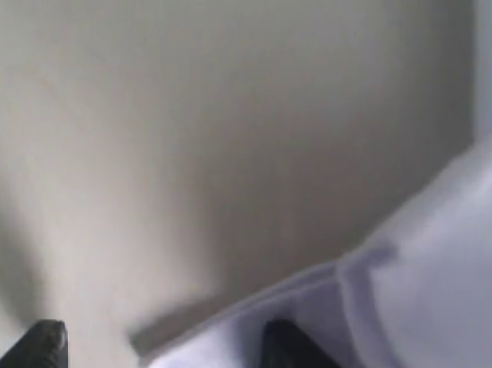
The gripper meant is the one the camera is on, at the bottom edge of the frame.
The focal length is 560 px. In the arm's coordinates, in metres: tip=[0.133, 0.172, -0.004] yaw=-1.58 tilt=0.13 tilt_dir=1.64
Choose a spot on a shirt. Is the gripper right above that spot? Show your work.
Shirt: at (439, 298)
Spot straight below the gripper: (166, 333)
Error right in the picture ≈ 0.055 m
Error up in the picture ≈ 0.017 m
Picture right, in the arm's axes = (cos(yaw), sin(yaw)) = (cos(-1.58), sin(-1.58)) = (-0.009, -1.000)
Picture up, in the arm's axes = (-sin(yaw), cos(yaw)) = (1.000, -0.009)
Move = error right * picture right + error up * picture up = 0.055 * (-0.009, -1.000) + 0.017 * (1.000, -0.009) = (0.017, -0.055) m
New position = tip + move = (0.133, 0.172) + (0.017, -0.055) = (0.150, 0.117) m
Length of the move = sqrt(0.017^2 + (-0.055)^2) = 0.058 m
Lined up (within 0.02 m)? 0.058 >= 0.02, so no
